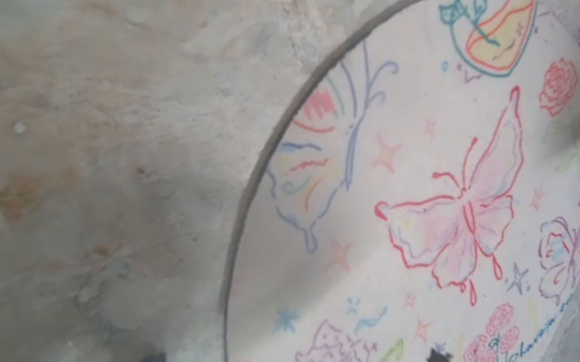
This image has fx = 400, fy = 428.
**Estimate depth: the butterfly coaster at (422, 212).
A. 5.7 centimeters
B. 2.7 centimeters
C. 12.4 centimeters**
C.

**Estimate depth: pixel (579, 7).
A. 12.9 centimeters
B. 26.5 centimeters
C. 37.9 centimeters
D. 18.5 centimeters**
A.

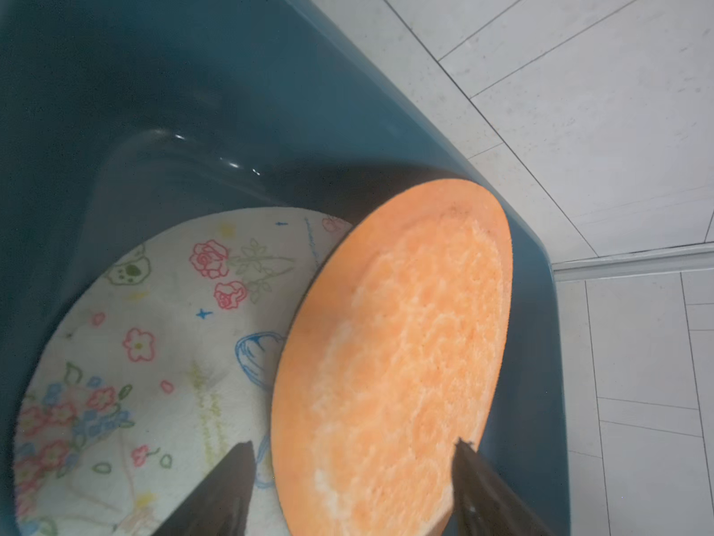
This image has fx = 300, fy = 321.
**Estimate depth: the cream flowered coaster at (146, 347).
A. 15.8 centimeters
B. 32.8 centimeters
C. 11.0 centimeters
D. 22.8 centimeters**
C.

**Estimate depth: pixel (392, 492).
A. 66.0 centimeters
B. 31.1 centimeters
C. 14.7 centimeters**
C.

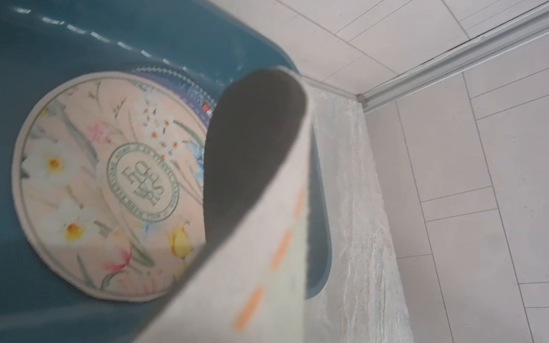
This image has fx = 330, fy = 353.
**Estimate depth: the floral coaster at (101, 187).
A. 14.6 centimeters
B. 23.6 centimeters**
B.

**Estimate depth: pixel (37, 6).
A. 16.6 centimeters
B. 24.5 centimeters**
B.

